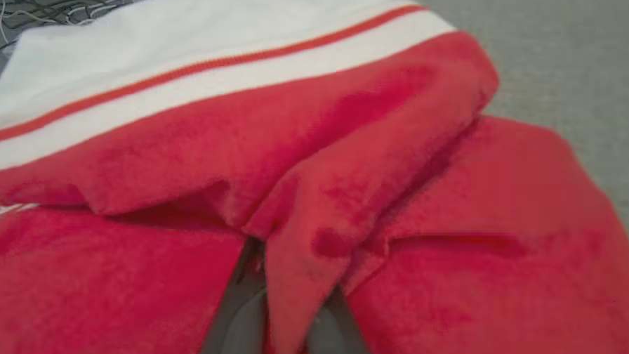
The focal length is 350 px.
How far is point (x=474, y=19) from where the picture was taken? 186 millimeters.
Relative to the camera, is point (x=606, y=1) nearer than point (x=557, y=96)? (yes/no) No.
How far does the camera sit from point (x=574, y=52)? 161 millimeters.
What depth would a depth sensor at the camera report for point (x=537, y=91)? 146 millimeters.
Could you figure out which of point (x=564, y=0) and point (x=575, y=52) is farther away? Point (x=564, y=0).
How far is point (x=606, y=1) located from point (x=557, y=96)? 96 millimeters.
